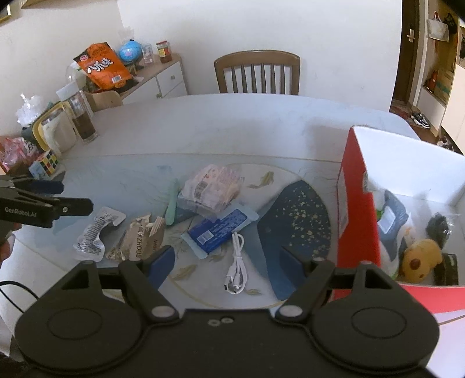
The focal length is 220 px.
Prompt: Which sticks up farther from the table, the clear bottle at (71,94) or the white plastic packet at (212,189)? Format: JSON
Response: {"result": "clear bottle"}

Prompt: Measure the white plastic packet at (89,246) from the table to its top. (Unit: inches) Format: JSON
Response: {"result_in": 0.7}

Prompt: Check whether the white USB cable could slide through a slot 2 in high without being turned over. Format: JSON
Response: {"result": true}

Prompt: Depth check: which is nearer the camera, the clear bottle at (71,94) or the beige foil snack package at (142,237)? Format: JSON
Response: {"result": "beige foil snack package"}

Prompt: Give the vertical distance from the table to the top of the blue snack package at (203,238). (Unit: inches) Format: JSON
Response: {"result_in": 0.6}

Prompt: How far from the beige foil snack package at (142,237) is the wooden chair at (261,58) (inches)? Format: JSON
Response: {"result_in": 42.8}

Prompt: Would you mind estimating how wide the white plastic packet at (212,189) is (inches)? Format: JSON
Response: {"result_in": 2.8}

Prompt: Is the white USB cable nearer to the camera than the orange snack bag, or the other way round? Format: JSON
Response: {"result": "white USB cable"}

